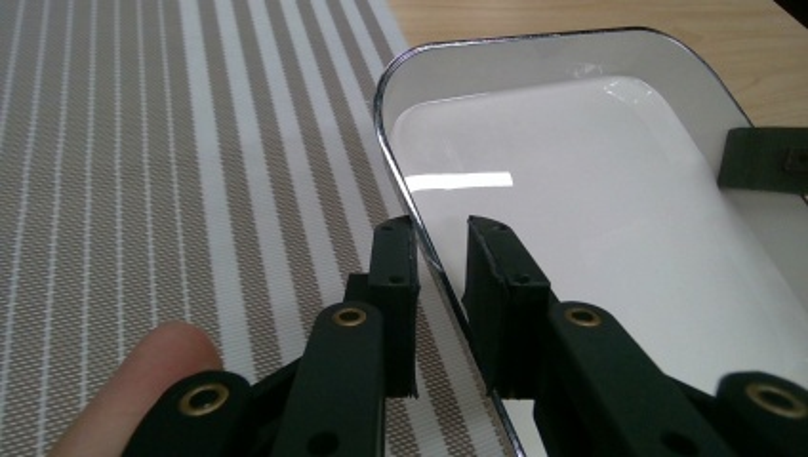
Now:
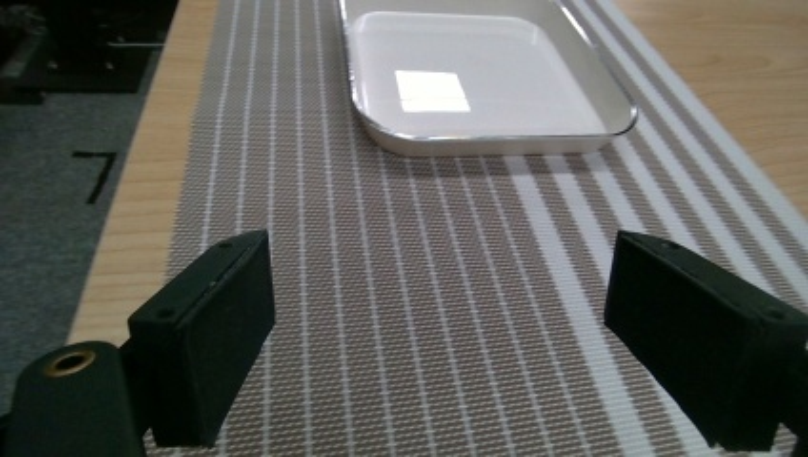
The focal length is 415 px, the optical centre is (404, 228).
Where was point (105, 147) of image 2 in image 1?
out of view
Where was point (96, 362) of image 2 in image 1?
on the gripper
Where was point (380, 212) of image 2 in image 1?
[27, 397]
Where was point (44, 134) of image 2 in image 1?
out of view
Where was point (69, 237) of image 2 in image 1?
out of view
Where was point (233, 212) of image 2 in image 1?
out of view
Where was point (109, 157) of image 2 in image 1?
out of view
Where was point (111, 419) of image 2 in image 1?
on the gripper
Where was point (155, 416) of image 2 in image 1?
on the gripper
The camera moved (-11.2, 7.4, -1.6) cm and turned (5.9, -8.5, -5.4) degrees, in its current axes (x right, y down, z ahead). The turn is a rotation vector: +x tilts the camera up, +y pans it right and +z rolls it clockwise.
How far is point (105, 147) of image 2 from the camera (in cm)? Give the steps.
In image 1: out of view, so can't triangulate
Depth ≈ 101.0 cm
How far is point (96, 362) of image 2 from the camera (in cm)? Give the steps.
In image 1: it moves with the camera, so can't triangulate
Depth ≈ 5.9 cm
